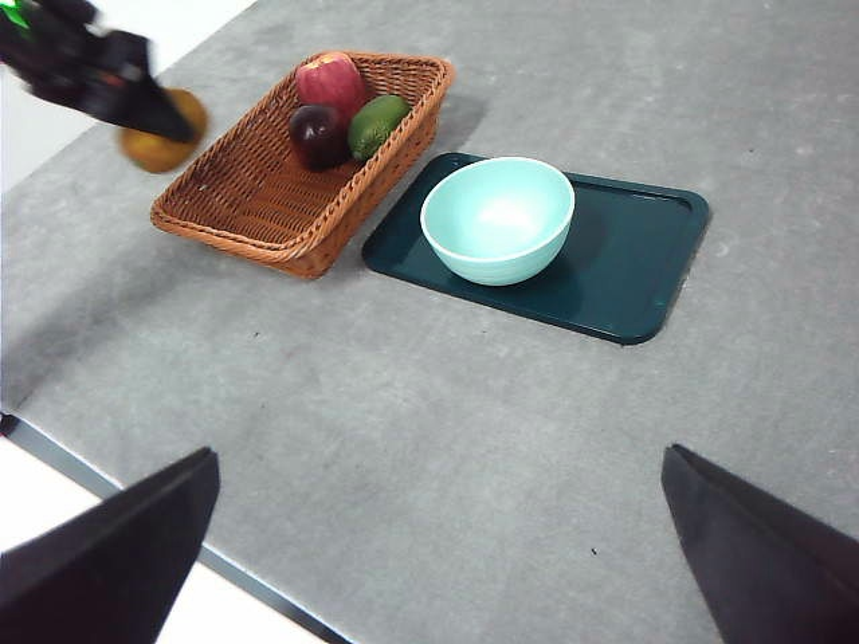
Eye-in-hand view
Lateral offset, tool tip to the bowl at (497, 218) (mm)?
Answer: right 49
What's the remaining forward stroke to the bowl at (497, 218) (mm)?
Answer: 413
